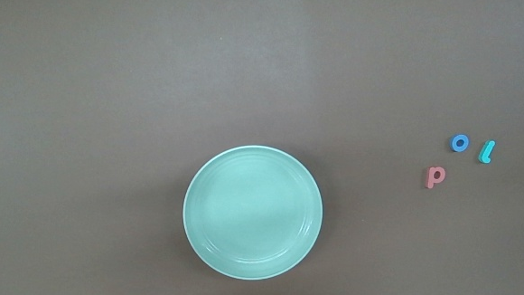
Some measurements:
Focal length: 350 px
[INFO] range to the round pale mint-green plate: 517mm
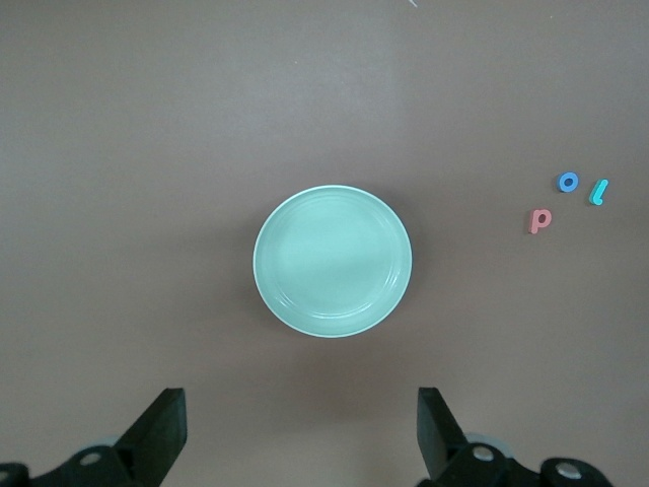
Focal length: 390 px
[INFO] range to the round pale mint-green plate: 512mm
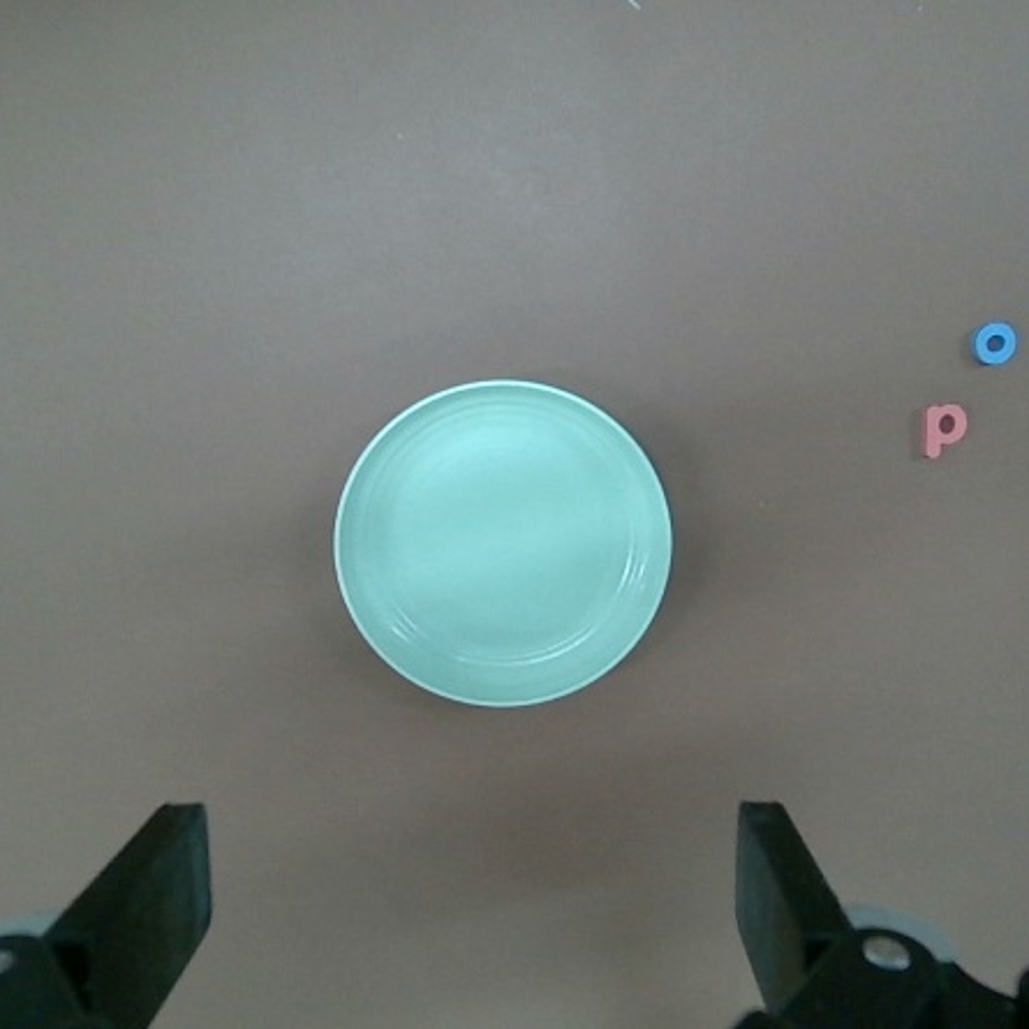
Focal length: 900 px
[INFO] range to the round pale mint-green plate: 547mm
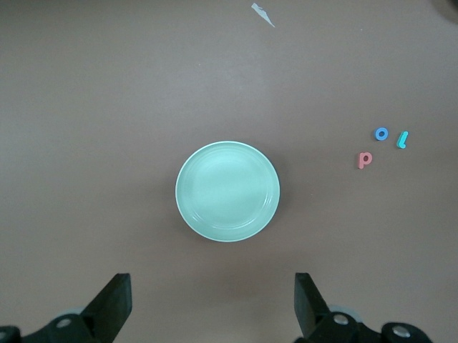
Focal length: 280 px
[INFO] range to the round pale mint-green plate: 547mm
